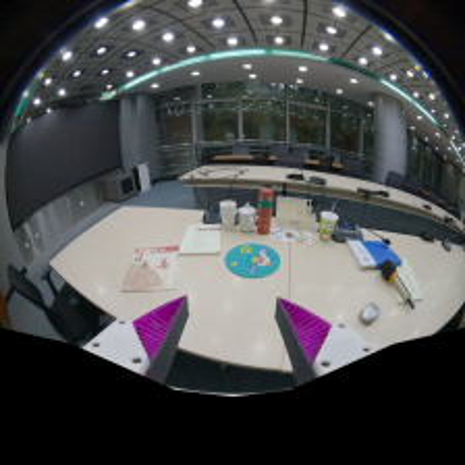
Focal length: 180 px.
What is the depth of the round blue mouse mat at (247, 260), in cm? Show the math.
Real size: about 21.8 cm
Edges: (225, 260), (279, 260)
Size in the image = 279 - 225 = 54 px
Distance from the camera = focal length * real size / size in the image = 180 * 21.8 / 54 = 72.7 cm
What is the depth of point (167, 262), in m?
0.708
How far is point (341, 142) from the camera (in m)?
4.478
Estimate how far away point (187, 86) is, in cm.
400.2
